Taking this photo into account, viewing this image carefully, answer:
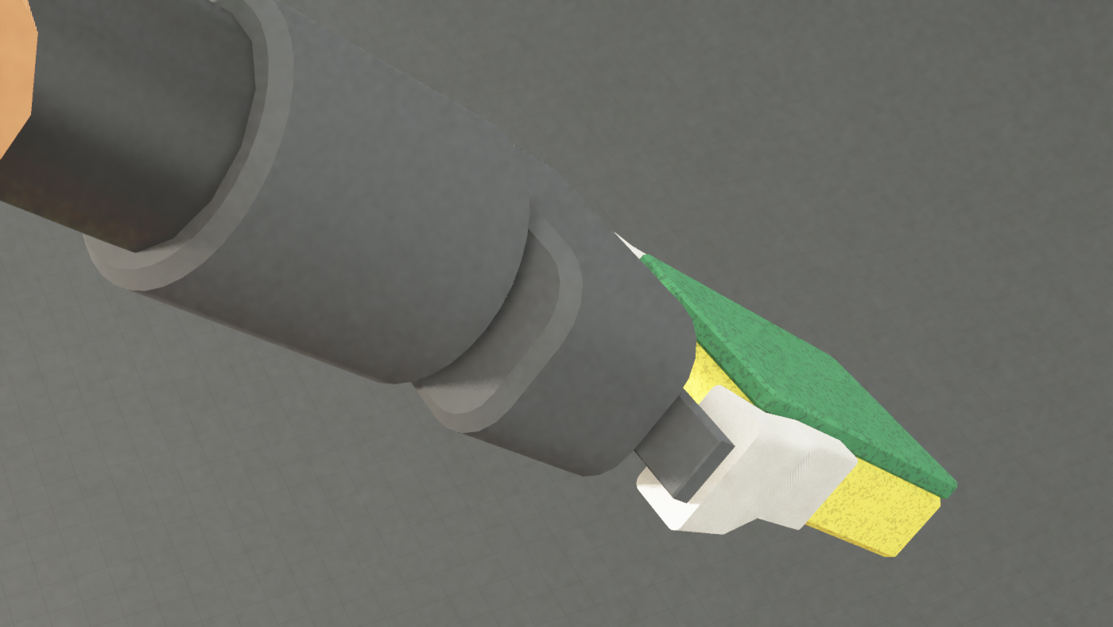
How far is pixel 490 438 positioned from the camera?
0.32 metres

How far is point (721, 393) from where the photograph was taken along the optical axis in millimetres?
343

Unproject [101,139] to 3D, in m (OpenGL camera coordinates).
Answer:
(-0.073, 0.028, -0.256)

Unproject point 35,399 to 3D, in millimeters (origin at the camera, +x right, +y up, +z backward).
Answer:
(-294, -48, -905)

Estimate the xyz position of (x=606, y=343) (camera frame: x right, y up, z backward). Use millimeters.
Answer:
(10, -6, -318)

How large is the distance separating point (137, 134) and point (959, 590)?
0.67 metres

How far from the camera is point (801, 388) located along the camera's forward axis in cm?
40.5

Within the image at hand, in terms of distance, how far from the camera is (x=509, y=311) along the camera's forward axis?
318 mm

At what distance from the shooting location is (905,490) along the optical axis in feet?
1.42

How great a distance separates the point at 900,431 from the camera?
45.3 cm

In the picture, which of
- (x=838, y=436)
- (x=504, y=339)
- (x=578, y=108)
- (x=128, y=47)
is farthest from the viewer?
(x=578, y=108)

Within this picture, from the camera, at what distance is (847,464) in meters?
0.39

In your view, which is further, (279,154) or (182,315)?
(182,315)

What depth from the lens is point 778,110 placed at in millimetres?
1170

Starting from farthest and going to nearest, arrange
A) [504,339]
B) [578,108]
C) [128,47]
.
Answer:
[578,108], [504,339], [128,47]

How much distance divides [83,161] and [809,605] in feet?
2.08

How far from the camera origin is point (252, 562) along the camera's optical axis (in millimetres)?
828

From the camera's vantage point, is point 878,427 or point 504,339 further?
point 878,427

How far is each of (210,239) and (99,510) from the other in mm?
614

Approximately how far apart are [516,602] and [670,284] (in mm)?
442

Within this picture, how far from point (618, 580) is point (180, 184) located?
1.959ft

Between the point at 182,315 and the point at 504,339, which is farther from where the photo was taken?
the point at 182,315

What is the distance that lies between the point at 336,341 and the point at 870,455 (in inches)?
6.56
